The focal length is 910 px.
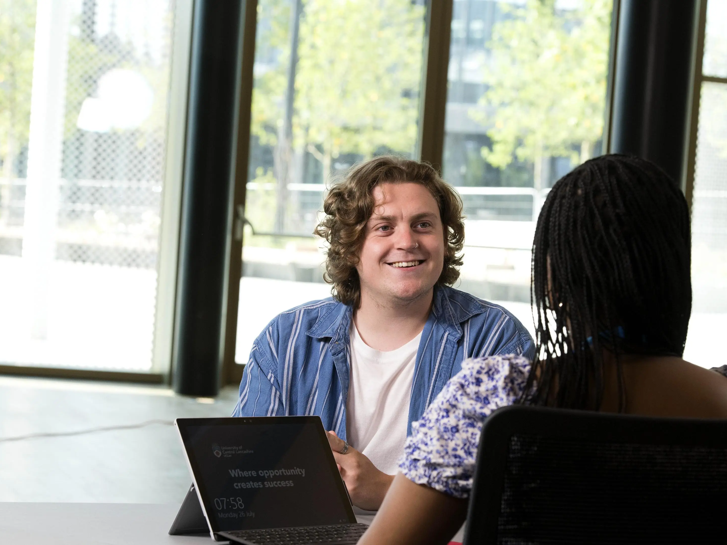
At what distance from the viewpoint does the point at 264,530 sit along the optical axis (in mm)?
1314

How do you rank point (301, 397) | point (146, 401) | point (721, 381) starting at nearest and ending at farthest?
point (721, 381) < point (301, 397) < point (146, 401)

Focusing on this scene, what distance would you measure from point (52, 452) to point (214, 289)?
1.64 metres

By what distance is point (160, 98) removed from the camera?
5.72 meters

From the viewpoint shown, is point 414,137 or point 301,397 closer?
point 301,397

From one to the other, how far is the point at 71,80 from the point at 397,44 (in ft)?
6.67

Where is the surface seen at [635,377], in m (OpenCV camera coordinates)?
(0.29, 0.11, 0.98)

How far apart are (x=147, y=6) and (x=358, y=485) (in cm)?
472

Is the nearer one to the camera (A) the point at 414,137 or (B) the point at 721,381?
(B) the point at 721,381

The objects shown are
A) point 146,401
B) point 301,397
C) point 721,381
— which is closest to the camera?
point 721,381

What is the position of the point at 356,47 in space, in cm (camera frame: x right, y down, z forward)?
(-4, -144, 585)

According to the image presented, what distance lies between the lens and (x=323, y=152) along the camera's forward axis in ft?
19.5

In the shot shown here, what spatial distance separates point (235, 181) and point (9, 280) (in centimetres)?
148

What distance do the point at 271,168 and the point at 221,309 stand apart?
3.20 ft

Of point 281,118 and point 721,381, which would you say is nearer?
point 721,381

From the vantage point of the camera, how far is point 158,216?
5809 mm

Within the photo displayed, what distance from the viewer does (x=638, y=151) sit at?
560 cm

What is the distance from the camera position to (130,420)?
482 cm

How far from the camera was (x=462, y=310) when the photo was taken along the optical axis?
2.04 metres

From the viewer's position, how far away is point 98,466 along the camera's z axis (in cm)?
395

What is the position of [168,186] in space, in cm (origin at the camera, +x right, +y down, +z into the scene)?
(-122, -54, 579)

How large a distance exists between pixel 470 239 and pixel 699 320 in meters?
1.75

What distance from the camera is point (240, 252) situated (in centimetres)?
582
